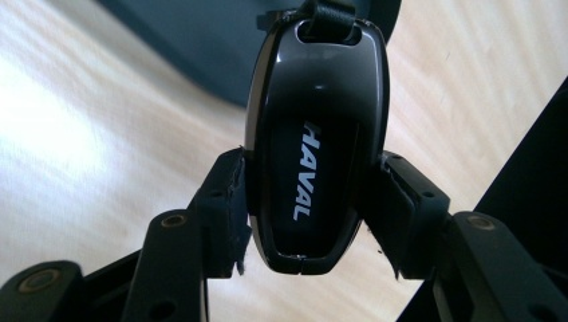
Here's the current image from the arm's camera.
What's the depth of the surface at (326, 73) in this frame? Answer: About 6.8cm.
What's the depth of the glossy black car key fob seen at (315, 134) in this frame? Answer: About 7.5cm.
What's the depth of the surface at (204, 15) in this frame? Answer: About 16.5cm.
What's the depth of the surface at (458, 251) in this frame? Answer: About 6.1cm.
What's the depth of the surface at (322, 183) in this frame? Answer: About 8.2cm.
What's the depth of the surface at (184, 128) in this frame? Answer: About 17.5cm.
